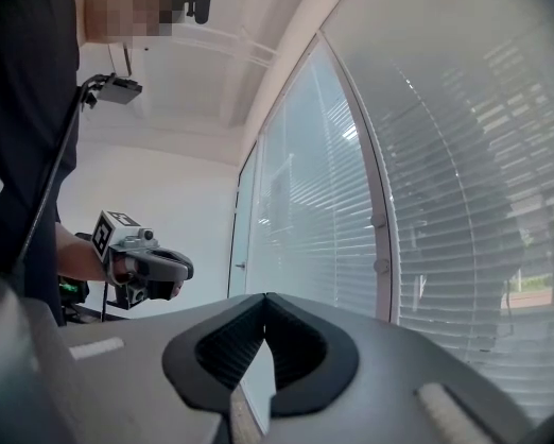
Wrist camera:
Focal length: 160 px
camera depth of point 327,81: 0.53 m
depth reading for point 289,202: 0.76 m
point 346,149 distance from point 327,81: 0.38 m
